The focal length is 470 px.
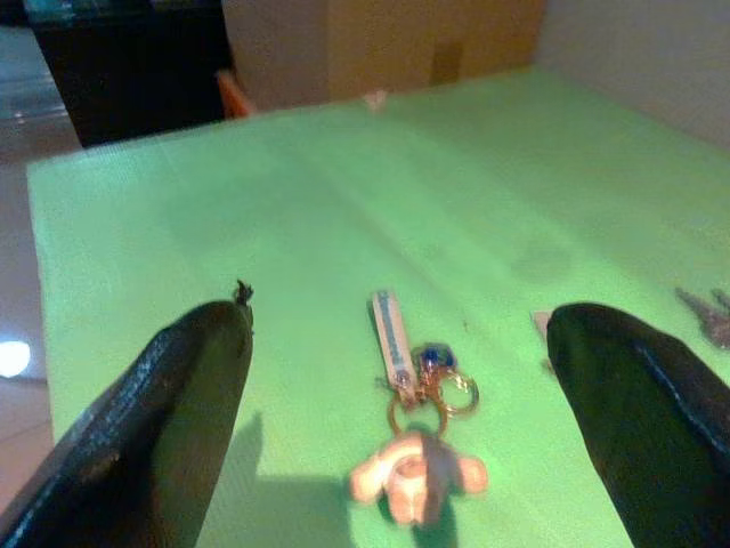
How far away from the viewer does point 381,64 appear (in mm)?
470

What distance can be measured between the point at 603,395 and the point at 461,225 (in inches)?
9.69

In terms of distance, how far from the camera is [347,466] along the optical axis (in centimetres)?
19.4

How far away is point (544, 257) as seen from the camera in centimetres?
30.2

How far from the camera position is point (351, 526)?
0.18 metres

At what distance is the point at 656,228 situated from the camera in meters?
0.34

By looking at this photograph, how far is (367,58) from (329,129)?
0.11 metres

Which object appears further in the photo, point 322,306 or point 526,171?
point 526,171

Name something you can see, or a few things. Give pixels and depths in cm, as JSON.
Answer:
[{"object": "keys", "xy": [412, 425], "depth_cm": 20.9}]

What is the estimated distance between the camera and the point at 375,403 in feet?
0.71

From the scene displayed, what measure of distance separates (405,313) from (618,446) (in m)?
0.18

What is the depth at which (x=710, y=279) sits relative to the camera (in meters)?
0.30

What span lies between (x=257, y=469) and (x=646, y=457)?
0.517ft

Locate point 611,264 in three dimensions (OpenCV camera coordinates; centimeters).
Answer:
(16.0, -1.0, 30.3)

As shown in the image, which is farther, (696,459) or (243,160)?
(243,160)

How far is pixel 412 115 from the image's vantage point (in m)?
0.44

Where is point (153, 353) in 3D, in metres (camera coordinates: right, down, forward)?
(-0.034, 0.012, 0.072)

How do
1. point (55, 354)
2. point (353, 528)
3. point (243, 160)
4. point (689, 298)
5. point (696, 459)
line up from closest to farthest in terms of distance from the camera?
point (696, 459)
point (353, 528)
point (55, 354)
point (689, 298)
point (243, 160)
